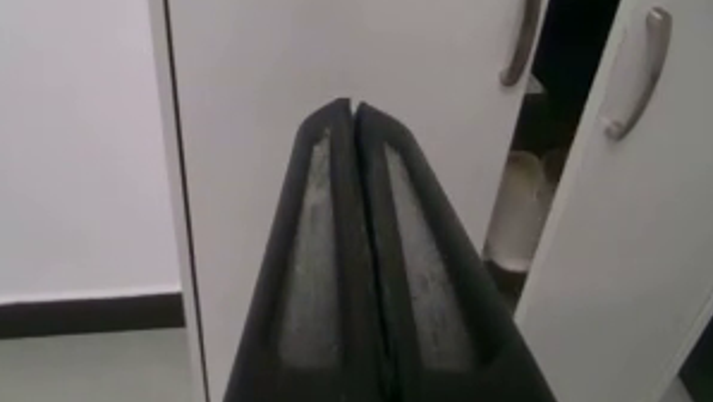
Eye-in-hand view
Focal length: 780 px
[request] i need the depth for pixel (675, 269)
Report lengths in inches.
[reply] 31.1in
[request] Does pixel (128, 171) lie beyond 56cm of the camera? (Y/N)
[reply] Y
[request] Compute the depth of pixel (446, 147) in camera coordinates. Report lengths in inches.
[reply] 24.2in
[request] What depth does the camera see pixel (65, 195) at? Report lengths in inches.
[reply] 38.4in
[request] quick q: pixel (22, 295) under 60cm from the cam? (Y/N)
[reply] N
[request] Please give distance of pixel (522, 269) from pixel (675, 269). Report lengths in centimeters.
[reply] 14.9cm
